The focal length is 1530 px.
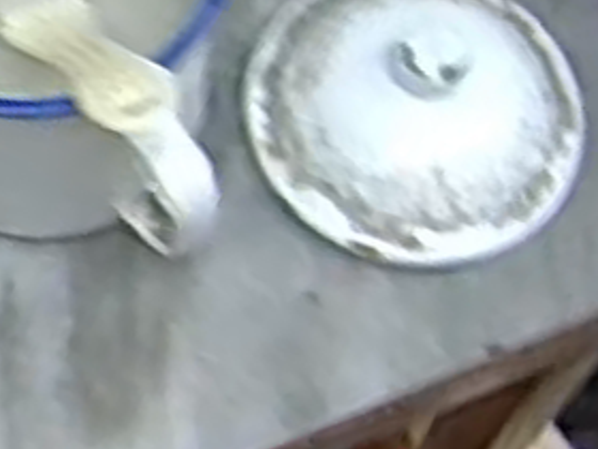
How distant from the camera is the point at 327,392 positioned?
0.46m

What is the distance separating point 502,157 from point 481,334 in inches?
2.15

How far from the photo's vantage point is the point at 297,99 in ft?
1.57

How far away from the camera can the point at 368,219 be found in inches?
18.38

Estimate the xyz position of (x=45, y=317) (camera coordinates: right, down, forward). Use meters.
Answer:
(-0.076, 0.028, 0.460)

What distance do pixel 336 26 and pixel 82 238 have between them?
10.5 cm

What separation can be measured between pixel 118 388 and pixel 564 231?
0.497 feet

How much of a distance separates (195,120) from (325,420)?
0.11 metres

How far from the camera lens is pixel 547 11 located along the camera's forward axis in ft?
1.76

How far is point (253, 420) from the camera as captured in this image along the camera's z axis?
0.45 m

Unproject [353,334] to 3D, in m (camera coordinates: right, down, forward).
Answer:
(0.016, 0.033, 0.465)

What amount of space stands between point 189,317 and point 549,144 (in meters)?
0.12

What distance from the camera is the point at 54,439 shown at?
0.44 meters

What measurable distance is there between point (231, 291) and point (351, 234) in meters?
0.04

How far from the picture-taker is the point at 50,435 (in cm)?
44.3

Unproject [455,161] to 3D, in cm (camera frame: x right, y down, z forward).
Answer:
(4.8, -1.9, 47.0)

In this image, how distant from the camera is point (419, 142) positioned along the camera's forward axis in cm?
47.0

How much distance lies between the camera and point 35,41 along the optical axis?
0.44 meters
